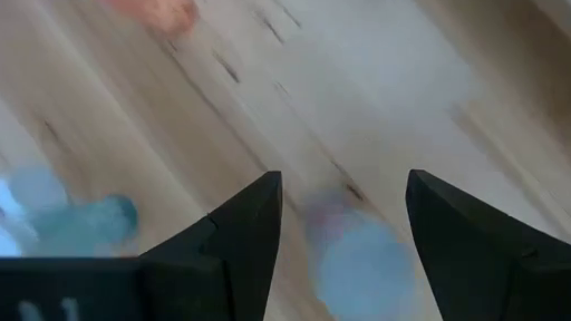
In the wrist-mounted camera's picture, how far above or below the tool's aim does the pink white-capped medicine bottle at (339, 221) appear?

3.9 centimetres down.

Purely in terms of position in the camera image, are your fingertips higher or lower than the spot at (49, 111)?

Lower.

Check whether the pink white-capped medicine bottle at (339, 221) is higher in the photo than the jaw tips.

No.

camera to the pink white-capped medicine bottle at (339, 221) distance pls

Around 15.7 centimetres.

